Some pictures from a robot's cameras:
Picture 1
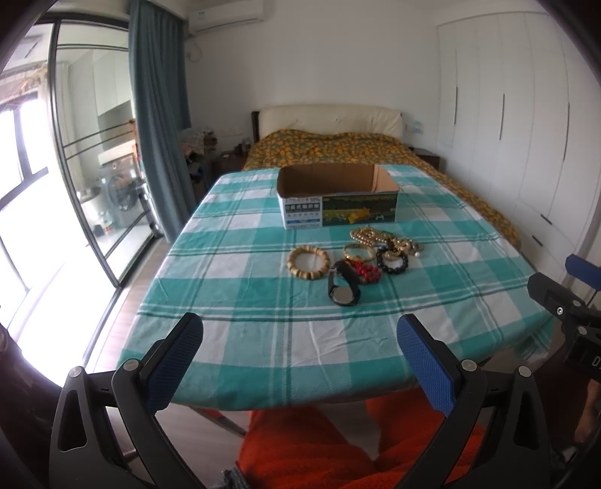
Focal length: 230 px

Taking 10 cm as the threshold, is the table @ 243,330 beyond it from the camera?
yes

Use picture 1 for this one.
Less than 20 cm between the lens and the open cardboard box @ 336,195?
no

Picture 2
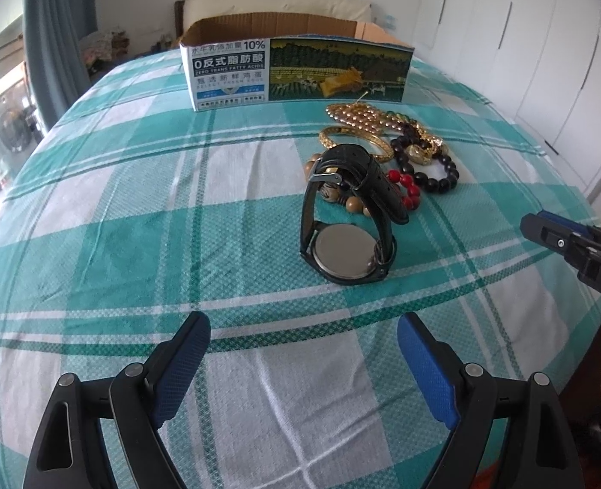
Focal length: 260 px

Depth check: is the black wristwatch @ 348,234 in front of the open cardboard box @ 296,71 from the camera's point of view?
yes

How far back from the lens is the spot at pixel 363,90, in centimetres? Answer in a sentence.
The distance from the camera to the spot at pixel 363,90 is 28.8 cm.

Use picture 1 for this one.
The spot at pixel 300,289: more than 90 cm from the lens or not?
no

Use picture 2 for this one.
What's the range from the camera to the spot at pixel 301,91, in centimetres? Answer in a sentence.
Seen from the camera, the spot at pixel 301,91 lies at a depth of 27.3 cm.

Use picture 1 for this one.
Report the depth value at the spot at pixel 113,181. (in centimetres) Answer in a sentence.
The camera sees the spot at pixel 113,181 at a depth of 182.7 cm.

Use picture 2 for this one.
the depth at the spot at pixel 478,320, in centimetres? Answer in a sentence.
The distance from the camera to the spot at pixel 478,320 is 13.0 cm.

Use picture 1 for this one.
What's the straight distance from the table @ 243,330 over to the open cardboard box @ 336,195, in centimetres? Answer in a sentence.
The direct distance between the table @ 243,330 and the open cardboard box @ 336,195 works out to 33.4 cm.

